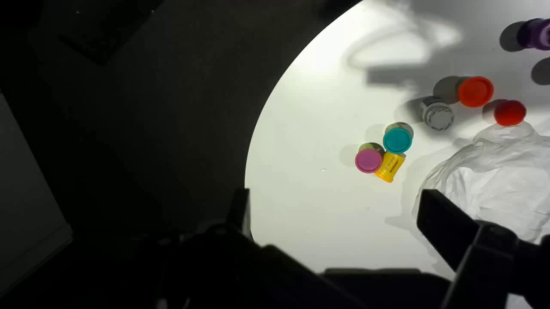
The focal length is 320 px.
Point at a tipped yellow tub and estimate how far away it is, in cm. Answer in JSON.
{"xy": [390, 168], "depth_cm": 62.2}
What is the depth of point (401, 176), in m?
0.669
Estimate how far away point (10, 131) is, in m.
1.896
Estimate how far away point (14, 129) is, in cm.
191.4
